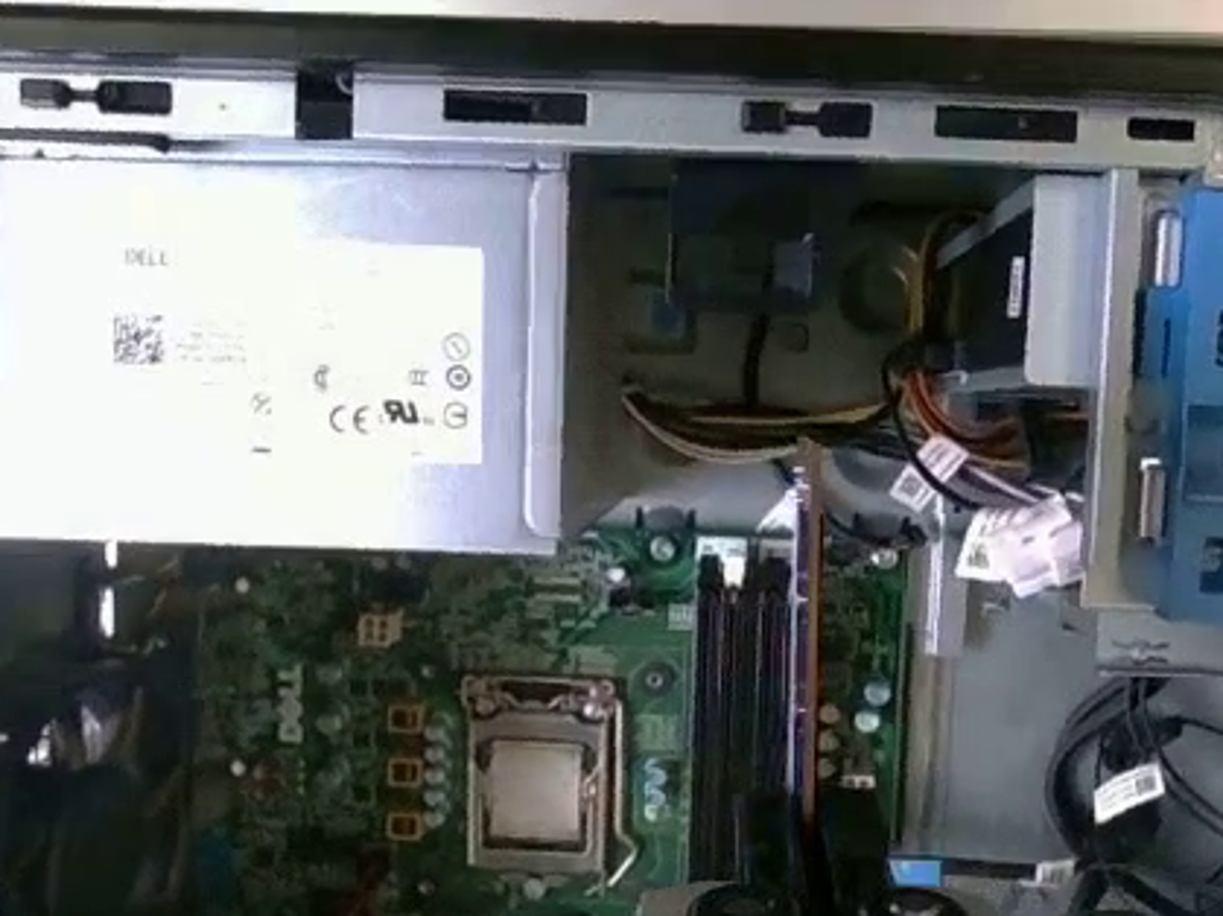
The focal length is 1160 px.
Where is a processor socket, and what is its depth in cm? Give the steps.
Pixel: (544, 733)
Opposite edges: (541, 678), (541, 873)
Apparent size = 873 - 678 = 195 px
Physical size ≈ 6.6 cm
Distance from the camera = focal length × physical size / apparent size = 1160 × 6.6 / 195 = 39.3 cm
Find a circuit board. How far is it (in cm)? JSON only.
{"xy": [445, 739], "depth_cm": 38.4}
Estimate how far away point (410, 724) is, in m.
0.378
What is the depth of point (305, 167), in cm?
22.8
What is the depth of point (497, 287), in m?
0.230
